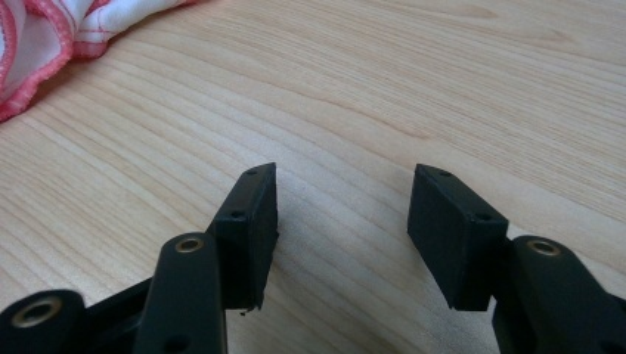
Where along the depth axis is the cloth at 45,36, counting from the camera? 5.3in.
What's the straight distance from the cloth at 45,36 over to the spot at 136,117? 2.1in.
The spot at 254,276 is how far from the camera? 2.8in.
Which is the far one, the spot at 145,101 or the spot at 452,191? The spot at 145,101.
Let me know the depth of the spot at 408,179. 4.7in.
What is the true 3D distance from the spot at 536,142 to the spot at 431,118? 1.6in.
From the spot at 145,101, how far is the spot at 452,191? 5.0in.
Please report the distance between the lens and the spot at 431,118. 5.2in.
